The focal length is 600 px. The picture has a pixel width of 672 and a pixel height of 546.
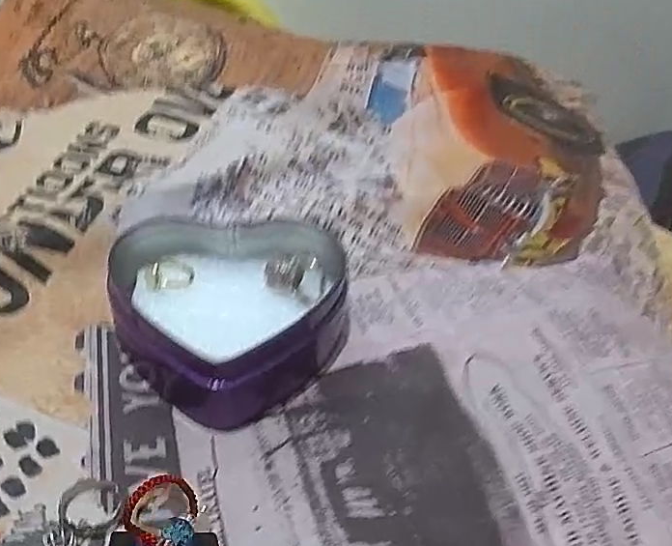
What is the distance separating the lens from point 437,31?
4.421ft

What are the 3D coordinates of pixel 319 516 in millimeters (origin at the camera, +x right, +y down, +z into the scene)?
(-3, 75, 178)

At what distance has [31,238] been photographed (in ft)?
0.851

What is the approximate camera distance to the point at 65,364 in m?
0.225

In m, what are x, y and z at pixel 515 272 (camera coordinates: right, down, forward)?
(0.100, -0.004, 0.324)

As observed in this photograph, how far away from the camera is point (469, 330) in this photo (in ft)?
0.872

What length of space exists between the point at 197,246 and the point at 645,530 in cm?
22.2

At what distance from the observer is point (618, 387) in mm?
249

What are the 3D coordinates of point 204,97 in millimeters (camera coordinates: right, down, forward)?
(-84, -125, 401)

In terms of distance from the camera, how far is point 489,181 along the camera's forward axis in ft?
1.583

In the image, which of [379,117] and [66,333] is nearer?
[66,333]

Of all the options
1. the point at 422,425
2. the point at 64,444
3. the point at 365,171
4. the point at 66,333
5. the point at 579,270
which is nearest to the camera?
the point at 64,444

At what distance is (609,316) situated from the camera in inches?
11.76

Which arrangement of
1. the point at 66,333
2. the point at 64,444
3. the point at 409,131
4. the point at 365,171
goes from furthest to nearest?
1. the point at 409,131
2. the point at 365,171
3. the point at 66,333
4. the point at 64,444

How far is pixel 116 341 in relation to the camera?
0.796 ft

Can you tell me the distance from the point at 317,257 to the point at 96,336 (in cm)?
10.2

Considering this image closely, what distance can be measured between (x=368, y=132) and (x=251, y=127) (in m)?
0.195

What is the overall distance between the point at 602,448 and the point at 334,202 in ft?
0.622

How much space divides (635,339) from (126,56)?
1.699ft

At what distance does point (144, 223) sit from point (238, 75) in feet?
1.202

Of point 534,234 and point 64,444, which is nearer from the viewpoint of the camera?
point 64,444

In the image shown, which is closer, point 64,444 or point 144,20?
point 64,444

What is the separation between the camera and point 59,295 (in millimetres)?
257
